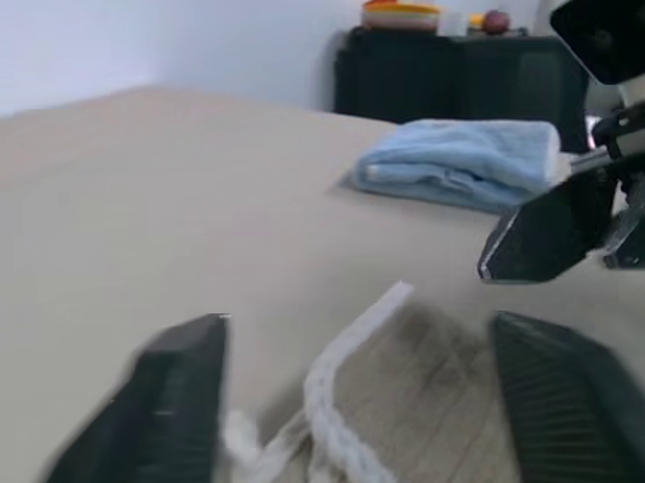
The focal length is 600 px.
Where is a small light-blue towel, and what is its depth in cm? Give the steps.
Pixel: (480, 165)
Edges: (356, 164), (558, 168)
Span in the image = sqrt((558 - 356)**2 + (168 - 164)**2) = 202 px
Real span ~ 16.0 cm
Distance from the camera = focal length * real span / span in the image = 600 * 16.0 / 202 = 47.5 cm
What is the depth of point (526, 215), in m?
0.207
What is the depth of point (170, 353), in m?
0.083
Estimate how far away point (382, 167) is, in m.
0.494
